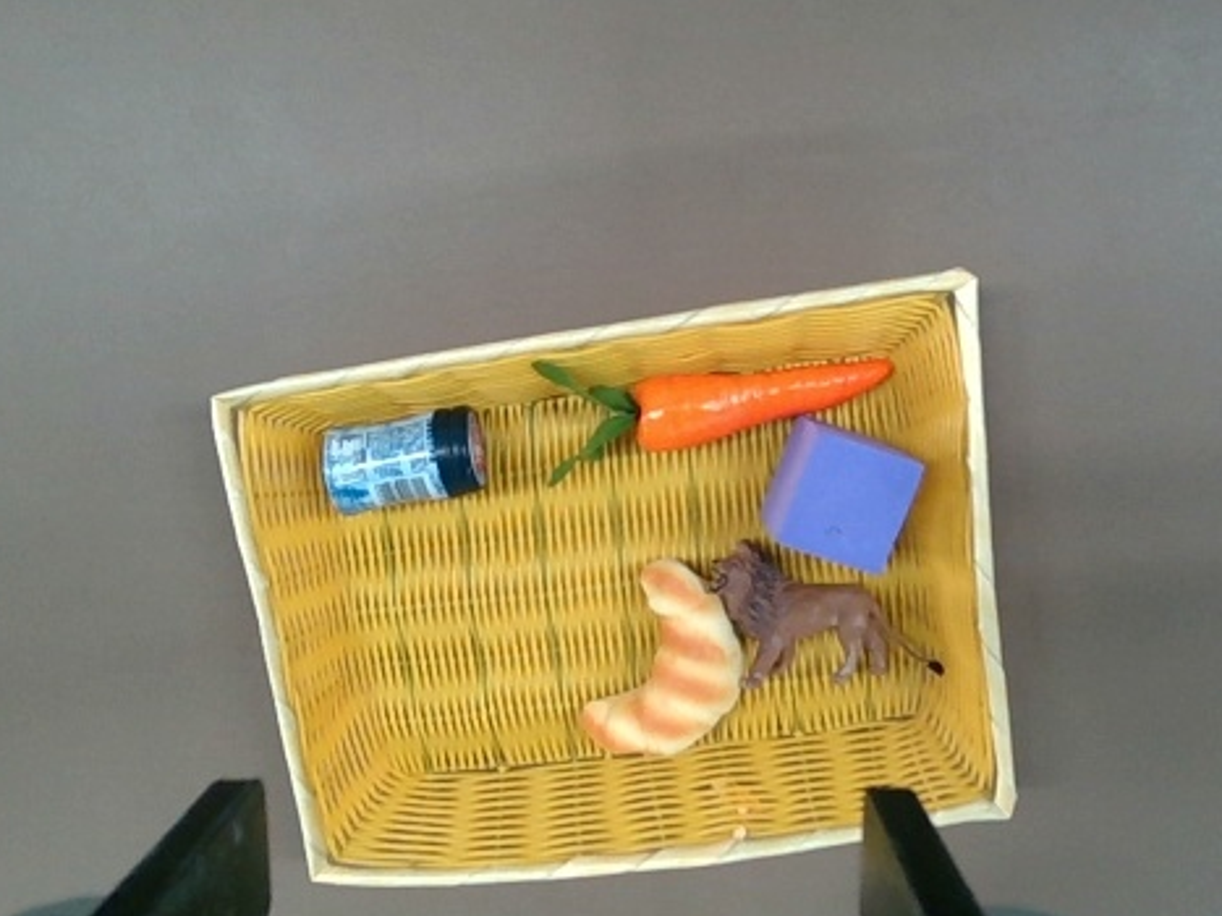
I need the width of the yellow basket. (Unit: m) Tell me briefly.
roughly 0.383m
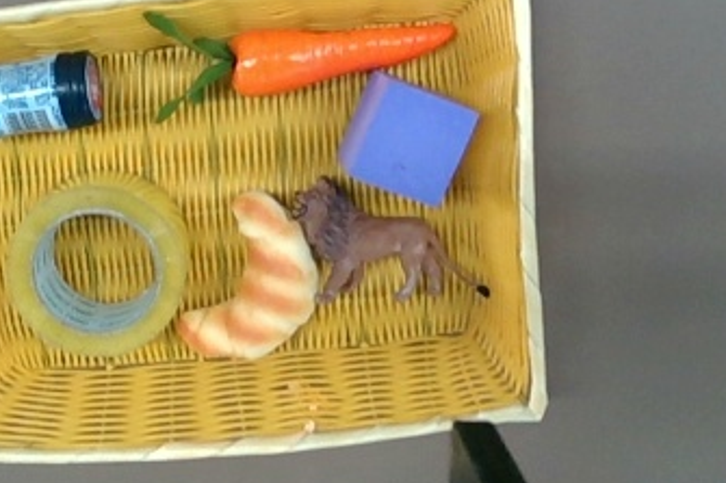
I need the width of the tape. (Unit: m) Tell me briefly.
roughly 0.111m
